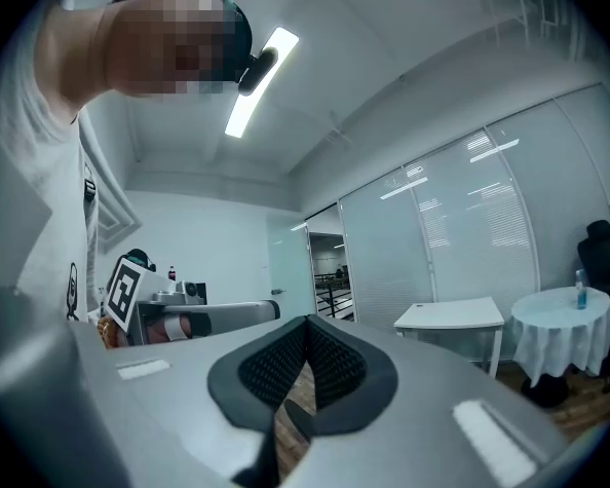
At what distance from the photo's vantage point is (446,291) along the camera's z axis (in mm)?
1317

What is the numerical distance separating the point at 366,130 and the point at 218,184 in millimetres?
2658

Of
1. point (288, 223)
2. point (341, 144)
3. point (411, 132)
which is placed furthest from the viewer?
point (288, 223)

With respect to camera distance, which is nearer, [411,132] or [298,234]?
[411,132]

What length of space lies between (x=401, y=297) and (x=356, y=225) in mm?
1225

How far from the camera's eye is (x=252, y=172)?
9.421 ft

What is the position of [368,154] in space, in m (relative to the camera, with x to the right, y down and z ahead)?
(0.980, -1.403, 2.132)

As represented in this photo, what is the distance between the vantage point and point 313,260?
3397 mm

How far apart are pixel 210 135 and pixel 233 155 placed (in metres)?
0.657

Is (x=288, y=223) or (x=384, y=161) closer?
(x=384, y=161)

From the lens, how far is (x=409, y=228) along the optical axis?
1.704 metres

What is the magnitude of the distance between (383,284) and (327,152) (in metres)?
2.616

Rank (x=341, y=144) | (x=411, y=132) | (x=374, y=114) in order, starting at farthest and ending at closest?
1. (x=341, y=144)
2. (x=374, y=114)
3. (x=411, y=132)

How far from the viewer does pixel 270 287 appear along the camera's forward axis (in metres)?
2.677

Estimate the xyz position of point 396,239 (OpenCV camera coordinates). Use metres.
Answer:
(1.189, -0.053, 1.833)

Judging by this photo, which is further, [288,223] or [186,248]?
[288,223]

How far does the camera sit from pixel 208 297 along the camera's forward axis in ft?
6.784

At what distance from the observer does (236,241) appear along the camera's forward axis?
2486mm

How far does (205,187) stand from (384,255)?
2984 millimetres

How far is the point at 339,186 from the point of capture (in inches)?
102.94

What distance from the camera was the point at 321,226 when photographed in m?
3.222

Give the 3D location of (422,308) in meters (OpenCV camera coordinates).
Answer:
(1.219, 0.680, 1.315)

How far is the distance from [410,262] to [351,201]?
129.9 centimetres
